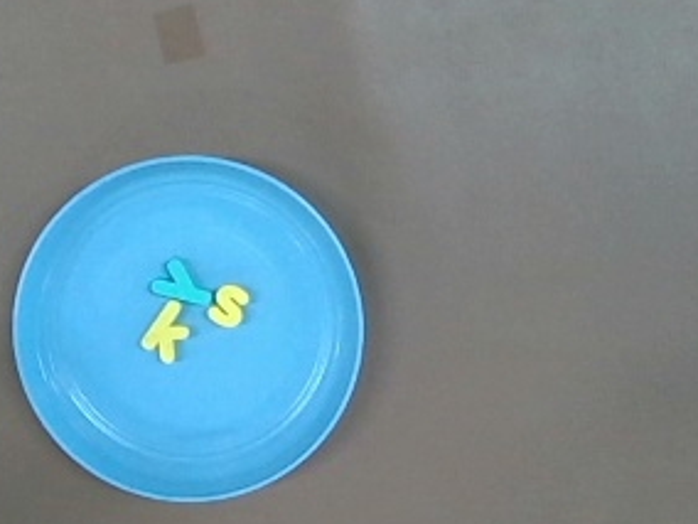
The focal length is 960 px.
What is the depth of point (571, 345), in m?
0.561
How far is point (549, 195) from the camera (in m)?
0.553
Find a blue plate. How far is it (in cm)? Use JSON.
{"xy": [202, 416], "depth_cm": 56.0}
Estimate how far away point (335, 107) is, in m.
0.549
